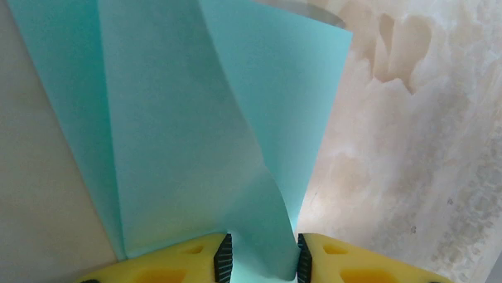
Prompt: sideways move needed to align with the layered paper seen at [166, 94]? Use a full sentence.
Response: The left/right gap between the gripper fingers and the layered paper seen at [166, 94] measures 1.9 cm to the left.

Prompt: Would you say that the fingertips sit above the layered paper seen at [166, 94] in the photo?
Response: No.

